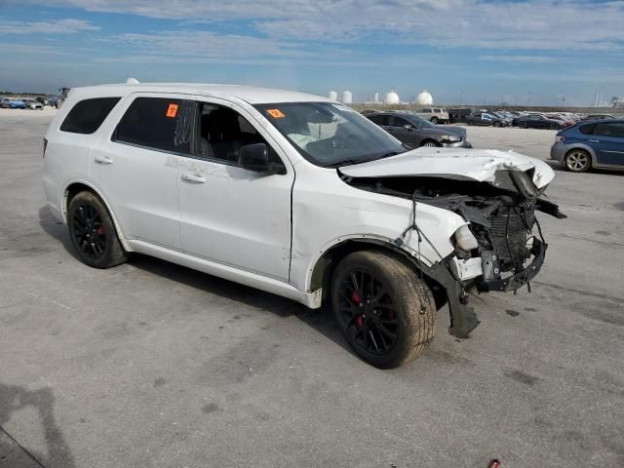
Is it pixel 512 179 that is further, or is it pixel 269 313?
pixel 269 313

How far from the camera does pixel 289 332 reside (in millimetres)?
4105

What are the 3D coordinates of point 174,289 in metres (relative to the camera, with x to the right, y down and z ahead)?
(-1.29, 0.52, 4.96)

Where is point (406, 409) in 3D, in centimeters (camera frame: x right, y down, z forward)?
(56, 104, 315)

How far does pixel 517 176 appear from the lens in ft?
12.0

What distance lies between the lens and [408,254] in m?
3.37

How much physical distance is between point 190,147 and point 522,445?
3235 mm

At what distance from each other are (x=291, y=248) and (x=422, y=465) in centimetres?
172

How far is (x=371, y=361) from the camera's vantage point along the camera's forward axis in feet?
11.8

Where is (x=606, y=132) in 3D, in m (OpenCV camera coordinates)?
(7.66, -2.65, 13.77)

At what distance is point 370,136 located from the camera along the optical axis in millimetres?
4688

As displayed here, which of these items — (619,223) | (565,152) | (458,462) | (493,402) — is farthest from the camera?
(565,152)

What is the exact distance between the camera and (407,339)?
11.0 ft

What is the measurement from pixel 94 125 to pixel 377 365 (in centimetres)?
365

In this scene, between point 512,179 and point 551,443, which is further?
point 512,179

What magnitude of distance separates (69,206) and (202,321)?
7.16ft

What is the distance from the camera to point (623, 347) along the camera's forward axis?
393 centimetres

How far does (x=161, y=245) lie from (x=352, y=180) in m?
2.03

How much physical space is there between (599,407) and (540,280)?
232cm

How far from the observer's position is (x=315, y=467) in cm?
265

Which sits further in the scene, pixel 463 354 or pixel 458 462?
pixel 463 354

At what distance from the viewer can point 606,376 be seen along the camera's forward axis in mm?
3518

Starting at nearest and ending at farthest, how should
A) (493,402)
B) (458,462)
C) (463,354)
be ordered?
(458,462) < (493,402) < (463,354)
